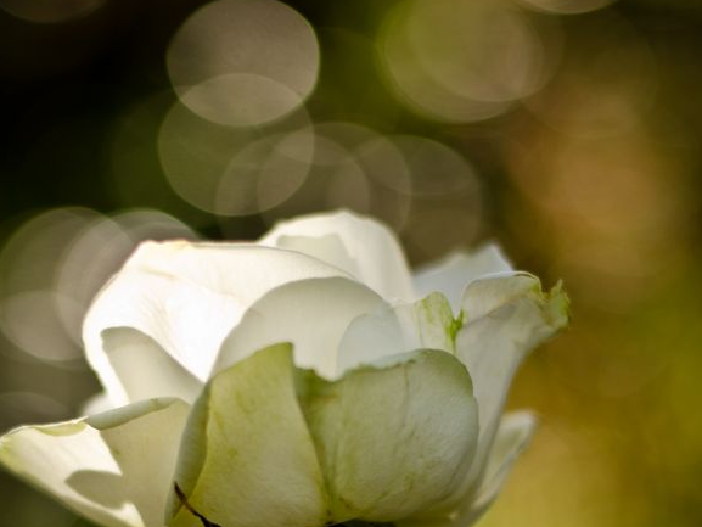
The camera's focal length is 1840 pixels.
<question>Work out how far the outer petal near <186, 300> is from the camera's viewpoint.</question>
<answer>around 0.262 meters</answer>
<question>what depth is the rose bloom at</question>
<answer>around 0.240 meters</answer>
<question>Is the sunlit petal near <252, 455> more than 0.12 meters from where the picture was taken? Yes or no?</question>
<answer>yes</answer>
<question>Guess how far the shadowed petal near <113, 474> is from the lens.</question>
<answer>around 0.259 meters</answer>
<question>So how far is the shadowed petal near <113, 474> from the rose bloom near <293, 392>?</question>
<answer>around 0.034 meters</answer>
